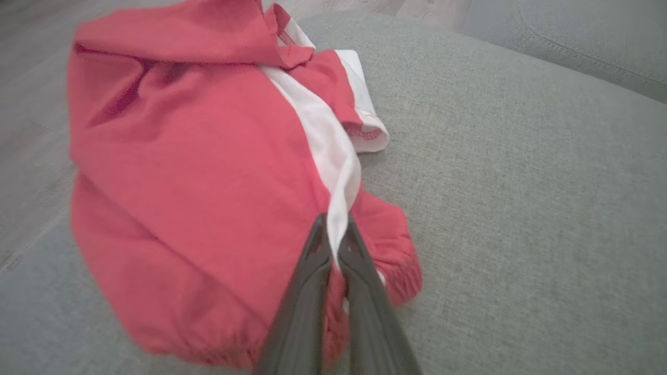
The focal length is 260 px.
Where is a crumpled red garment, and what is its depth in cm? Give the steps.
Pixel: (197, 172)
Endpoints: (71, 216), (387, 140)
Span in the image = sqrt((387 - 71)**2 + (216 - 140)**2) = 325 px
Physical span ~ 15.4 cm
Distance from the camera = focal length * physical span / span in the image = 260 * 15.4 / 325 = 12.3 cm
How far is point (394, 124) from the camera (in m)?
0.15
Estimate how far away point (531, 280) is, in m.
0.11
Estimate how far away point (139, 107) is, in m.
0.13
